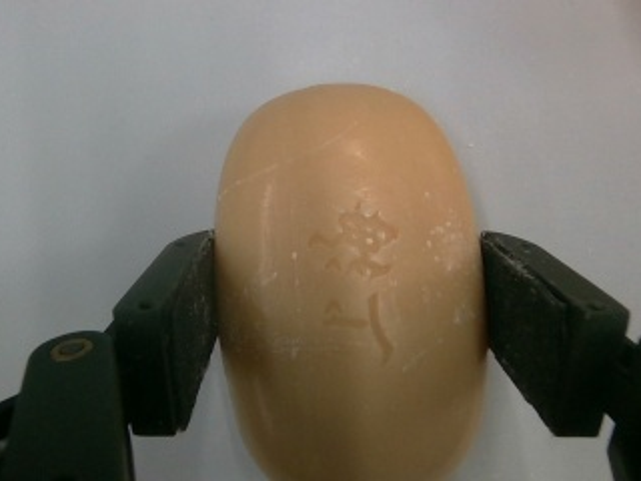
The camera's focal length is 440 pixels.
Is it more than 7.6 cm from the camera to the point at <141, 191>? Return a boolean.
True

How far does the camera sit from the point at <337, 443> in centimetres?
Close to 7.6 cm.

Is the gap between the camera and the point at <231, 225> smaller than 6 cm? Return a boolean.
False

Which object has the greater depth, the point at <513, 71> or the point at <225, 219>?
The point at <513, 71>, it's more distant.

